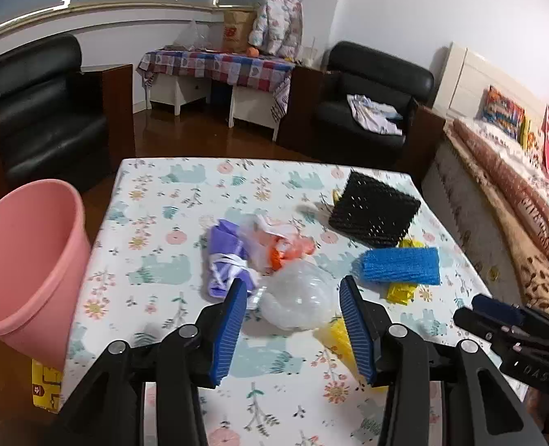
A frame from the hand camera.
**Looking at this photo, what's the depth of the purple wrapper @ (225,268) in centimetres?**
22.6 centimetres

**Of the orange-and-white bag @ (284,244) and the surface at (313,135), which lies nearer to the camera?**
the orange-and-white bag @ (284,244)

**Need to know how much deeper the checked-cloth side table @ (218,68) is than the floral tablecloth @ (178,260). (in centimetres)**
117.9 centimetres

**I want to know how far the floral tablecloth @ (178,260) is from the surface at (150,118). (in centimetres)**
195.8 centimetres

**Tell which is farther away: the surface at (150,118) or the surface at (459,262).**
the surface at (150,118)

